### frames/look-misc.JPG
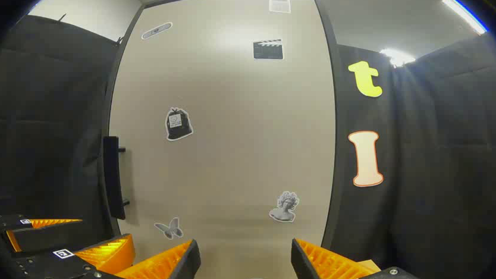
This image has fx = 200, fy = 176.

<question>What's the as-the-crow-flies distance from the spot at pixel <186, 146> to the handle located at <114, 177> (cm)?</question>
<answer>13.7 cm.</answer>
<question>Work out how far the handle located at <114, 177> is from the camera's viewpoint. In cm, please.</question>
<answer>23.9 cm.</answer>
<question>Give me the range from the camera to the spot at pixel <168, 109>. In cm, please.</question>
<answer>26.6 cm.</answer>
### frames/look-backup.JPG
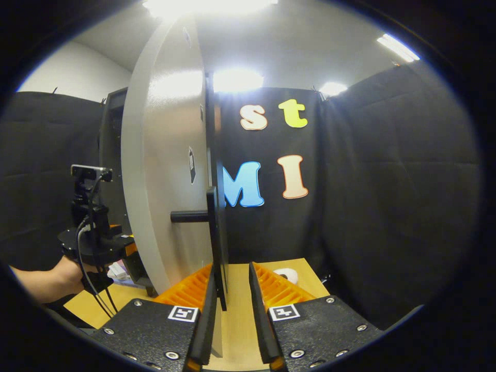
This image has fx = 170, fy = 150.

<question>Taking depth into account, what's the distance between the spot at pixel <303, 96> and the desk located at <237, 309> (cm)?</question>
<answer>153.3 cm.</answer>
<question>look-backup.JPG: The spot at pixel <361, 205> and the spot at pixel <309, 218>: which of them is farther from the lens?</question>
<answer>The spot at pixel <309, 218>.</answer>
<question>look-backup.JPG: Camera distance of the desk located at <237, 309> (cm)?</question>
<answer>45.8 cm.</answer>
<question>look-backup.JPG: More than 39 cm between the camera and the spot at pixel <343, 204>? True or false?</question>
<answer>True.</answer>
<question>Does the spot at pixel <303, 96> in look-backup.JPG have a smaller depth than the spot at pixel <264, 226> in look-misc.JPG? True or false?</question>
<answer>False.</answer>
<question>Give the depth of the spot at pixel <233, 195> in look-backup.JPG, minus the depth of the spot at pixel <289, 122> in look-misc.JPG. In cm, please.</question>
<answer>69.2 cm.</answer>
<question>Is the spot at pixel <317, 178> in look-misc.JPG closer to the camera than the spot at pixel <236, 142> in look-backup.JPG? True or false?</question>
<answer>True.</answer>
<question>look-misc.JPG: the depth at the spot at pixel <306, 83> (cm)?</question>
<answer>25.3 cm.</answer>
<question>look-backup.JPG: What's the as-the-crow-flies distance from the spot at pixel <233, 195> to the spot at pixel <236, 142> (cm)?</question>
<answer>38.2 cm.</answer>
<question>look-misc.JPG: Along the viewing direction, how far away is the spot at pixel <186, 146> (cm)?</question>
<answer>26.2 cm.</answer>
